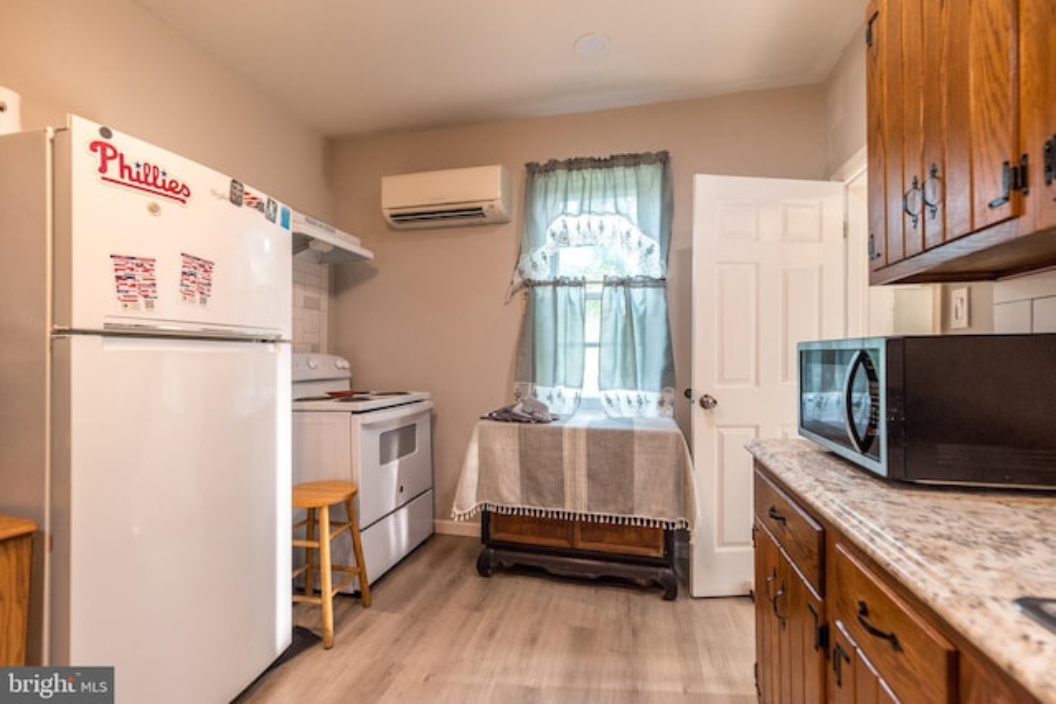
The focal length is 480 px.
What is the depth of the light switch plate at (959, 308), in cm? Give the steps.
Edge pixels: (959, 287), (959, 329)
Physical size ≈ 12.8 cm
Size in the image = 329 − 287 = 42 px
Depth = focal length × physical size / size in the image = 480 × 12.8 / 42 = 146.3 cm
